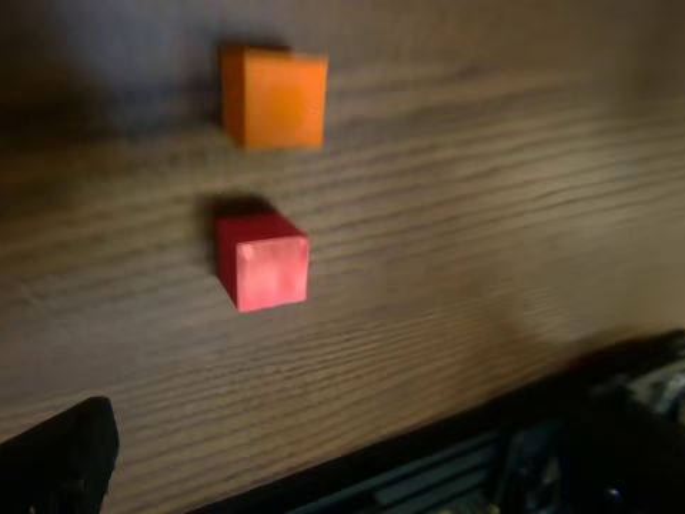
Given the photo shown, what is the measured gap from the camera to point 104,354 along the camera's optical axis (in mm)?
167

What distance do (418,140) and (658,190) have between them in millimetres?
207

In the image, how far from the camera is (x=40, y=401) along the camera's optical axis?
16.2cm

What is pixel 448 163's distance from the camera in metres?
0.21

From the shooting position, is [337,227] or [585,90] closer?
[337,227]

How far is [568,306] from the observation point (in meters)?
0.31

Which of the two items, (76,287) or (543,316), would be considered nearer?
(76,287)

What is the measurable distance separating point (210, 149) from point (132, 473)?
14.2 centimetres

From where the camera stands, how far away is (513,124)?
0.717ft

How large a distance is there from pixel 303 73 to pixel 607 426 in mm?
311

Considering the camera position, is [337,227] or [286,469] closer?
[337,227]

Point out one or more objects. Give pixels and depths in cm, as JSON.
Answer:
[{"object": "orange cube", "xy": [273, 94], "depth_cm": 13.2}]

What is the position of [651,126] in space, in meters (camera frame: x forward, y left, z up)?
(0.272, -0.180, 0.076)

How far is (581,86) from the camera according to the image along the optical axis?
230 millimetres

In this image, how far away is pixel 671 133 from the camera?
286 millimetres

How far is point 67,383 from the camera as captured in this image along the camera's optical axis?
164 millimetres

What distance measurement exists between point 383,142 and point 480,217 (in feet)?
0.24

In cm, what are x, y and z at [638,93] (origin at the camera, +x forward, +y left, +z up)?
(25.4, -16.1, 8.9)
